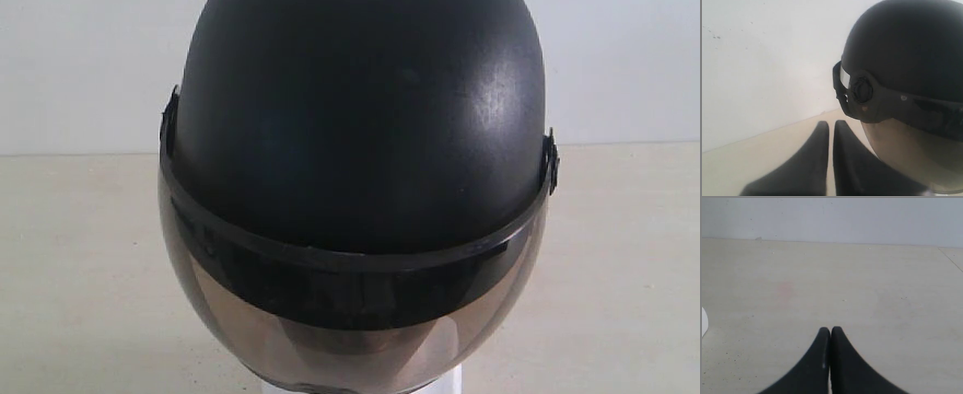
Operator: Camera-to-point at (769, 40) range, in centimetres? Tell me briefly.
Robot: Close to 63.3 cm.
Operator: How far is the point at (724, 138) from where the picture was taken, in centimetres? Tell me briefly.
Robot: About 70.9 cm.
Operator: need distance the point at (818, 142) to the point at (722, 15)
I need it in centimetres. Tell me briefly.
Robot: About 59.2 cm, straight-line.
